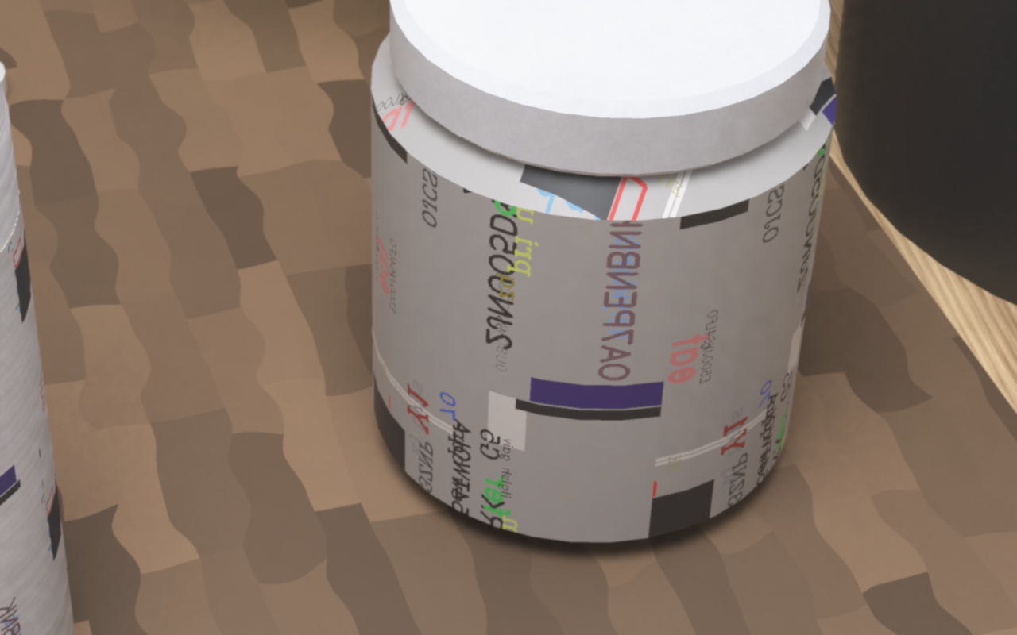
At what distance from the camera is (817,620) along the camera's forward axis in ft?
1.35

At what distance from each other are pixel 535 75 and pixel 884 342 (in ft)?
0.46

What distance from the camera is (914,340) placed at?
0.48m

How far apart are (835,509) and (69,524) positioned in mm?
146

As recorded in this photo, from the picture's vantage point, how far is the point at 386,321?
1.369 ft

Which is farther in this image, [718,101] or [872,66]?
[872,66]

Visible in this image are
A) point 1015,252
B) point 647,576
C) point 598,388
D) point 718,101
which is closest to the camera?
point 718,101

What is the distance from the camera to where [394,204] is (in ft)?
1.30

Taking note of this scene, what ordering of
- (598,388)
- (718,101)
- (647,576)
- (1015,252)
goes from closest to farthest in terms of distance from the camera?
(718,101) < (598,388) < (647,576) < (1015,252)

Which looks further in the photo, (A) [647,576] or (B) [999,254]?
(B) [999,254]

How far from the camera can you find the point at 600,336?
1.269 feet

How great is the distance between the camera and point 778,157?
0.38 metres

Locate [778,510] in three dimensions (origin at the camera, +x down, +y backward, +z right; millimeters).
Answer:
(37, -435, 52)

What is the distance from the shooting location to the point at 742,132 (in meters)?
0.37

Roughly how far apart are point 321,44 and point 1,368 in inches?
9.05

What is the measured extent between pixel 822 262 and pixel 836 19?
0.10 m

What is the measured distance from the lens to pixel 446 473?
0.42 metres

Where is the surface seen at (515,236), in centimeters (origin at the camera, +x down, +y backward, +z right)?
(-1.3, -37.7, 0.1)

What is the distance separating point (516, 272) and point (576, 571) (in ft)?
0.22

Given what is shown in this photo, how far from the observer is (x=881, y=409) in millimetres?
459

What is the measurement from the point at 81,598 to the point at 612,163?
129 millimetres

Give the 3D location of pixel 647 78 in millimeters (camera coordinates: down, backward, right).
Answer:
(-39, -368, 23)
